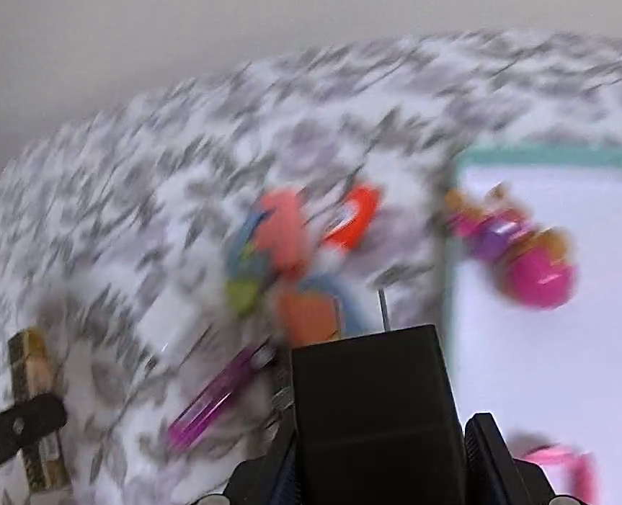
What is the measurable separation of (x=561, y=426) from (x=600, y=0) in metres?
0.449

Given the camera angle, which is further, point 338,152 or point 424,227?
point 338,152

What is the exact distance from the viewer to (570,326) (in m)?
0.210

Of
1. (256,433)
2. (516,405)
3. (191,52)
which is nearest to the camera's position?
(516,405)

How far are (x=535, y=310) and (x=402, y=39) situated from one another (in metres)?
0.355

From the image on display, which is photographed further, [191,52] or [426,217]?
[191,52]

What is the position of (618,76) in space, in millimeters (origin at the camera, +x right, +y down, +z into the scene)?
(274, -177, 318)

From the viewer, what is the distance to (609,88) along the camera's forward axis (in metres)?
0.311

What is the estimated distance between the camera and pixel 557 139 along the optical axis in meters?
0.294

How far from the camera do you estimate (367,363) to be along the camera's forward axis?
10.7 centimetres

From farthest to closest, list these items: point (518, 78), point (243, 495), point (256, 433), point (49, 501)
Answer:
point (518, 78)
point (49, 501)
point (256, 433)
point (243, 495)

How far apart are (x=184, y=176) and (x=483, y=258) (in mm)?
301

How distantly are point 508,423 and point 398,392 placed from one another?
0.429 ft

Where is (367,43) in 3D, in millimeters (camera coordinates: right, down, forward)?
(55, -240, 466)

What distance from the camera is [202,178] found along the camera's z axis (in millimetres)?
408

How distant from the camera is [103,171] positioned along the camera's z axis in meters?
0.507

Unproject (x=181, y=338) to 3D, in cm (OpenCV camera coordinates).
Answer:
(-8.6, 5.4, 28.1)

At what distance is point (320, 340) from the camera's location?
241 millimetres

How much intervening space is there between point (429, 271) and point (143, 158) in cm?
36.8

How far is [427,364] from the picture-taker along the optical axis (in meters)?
0.103

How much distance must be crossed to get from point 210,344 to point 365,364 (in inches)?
8.09

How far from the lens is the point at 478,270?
251 millimetres

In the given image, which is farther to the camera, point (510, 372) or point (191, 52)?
point (191, 52)
